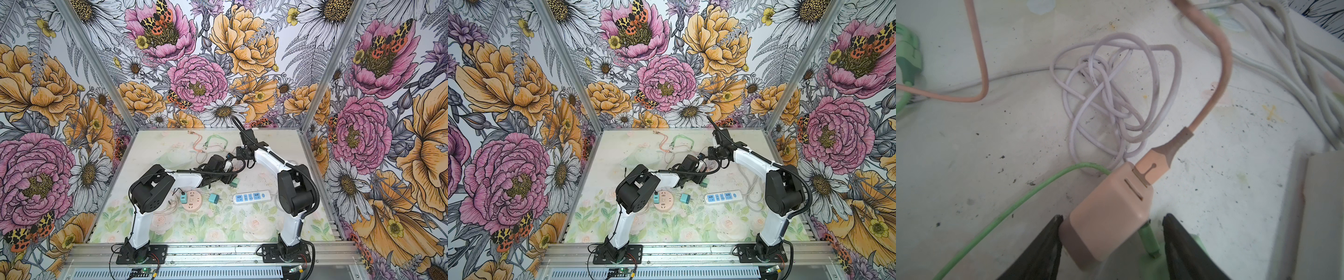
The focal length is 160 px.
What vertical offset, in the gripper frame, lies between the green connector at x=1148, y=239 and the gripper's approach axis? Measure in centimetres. 1.4cm down.
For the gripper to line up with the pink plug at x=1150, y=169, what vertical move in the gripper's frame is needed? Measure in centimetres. 3.9cm up.
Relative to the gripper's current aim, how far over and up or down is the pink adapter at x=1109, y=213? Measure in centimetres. 0.2cm left, then 2.7cm up.
